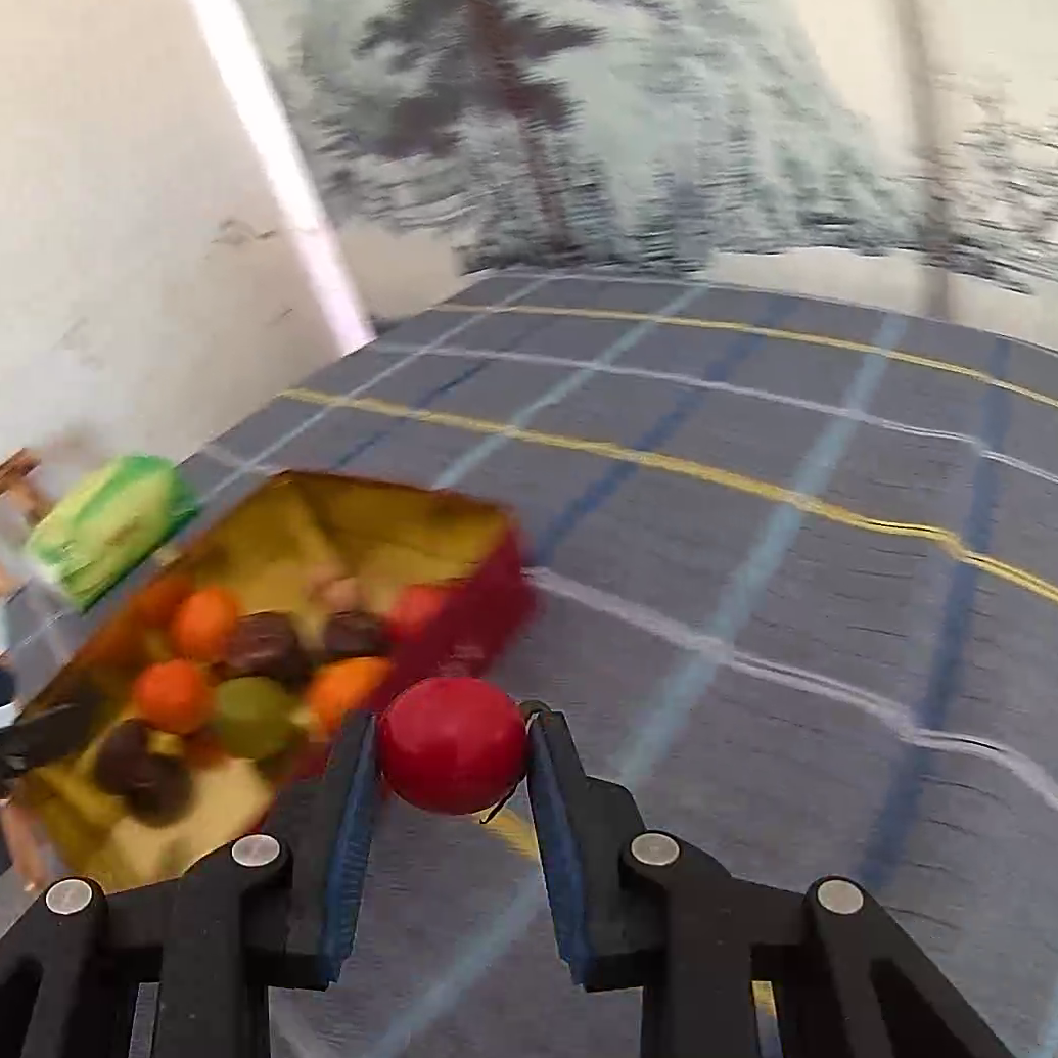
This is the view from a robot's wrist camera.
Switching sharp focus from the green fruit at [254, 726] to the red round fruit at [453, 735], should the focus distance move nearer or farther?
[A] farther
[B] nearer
[B] nearer

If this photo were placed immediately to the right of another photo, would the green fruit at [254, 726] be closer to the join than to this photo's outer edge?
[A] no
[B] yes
[B] yes

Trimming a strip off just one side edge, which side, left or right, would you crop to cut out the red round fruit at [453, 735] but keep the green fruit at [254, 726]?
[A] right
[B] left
[A] right

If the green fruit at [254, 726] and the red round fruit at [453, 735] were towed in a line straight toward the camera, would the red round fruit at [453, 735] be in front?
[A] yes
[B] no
[A] yes

